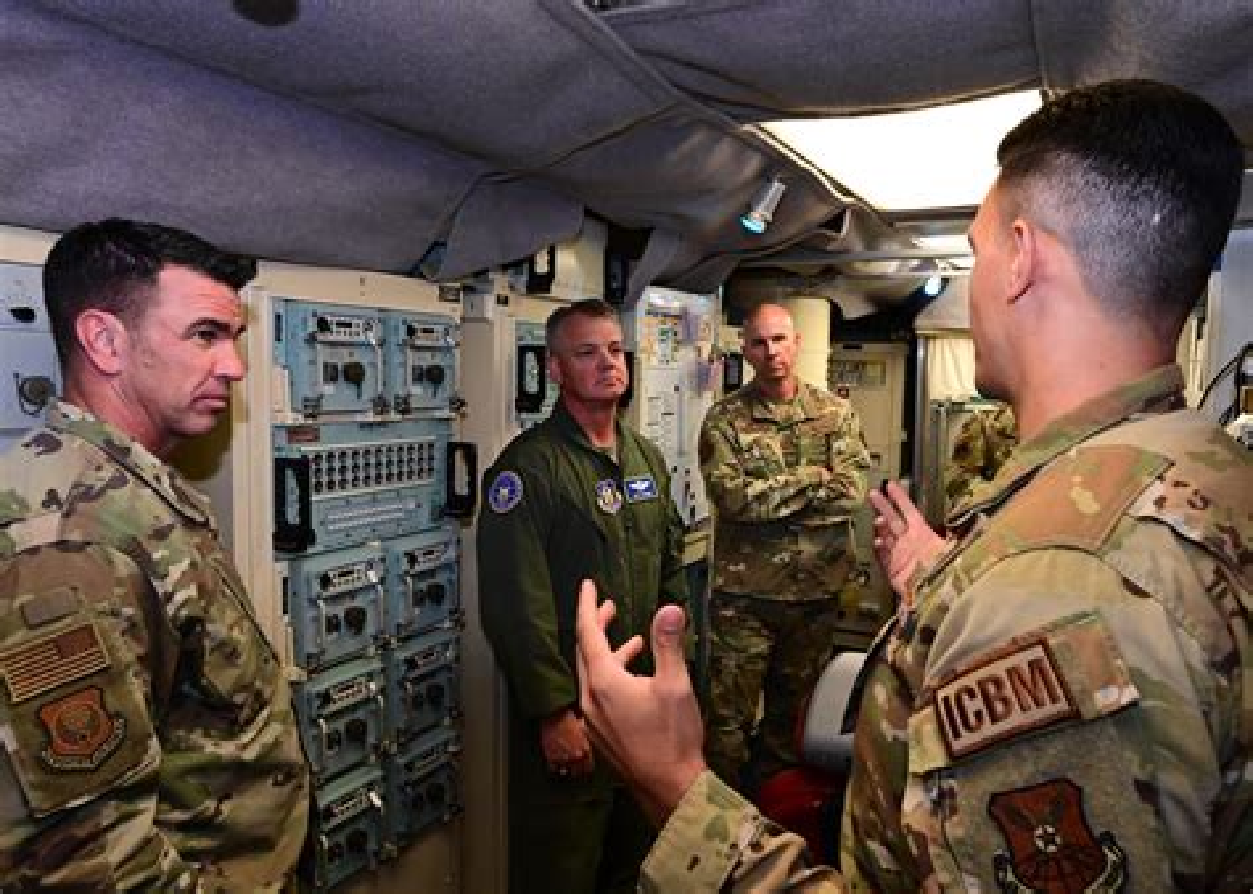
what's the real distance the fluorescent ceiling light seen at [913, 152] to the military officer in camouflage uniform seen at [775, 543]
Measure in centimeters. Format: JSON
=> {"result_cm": 128}
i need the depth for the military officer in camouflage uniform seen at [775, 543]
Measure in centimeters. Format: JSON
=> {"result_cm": 362}
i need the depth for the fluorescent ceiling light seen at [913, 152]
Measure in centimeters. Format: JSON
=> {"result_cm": 279}
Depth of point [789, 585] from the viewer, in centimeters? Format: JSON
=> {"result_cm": 361}
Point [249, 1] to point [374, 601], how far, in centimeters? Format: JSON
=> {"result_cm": 127}
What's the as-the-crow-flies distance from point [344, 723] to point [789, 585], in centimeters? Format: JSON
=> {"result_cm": 149}
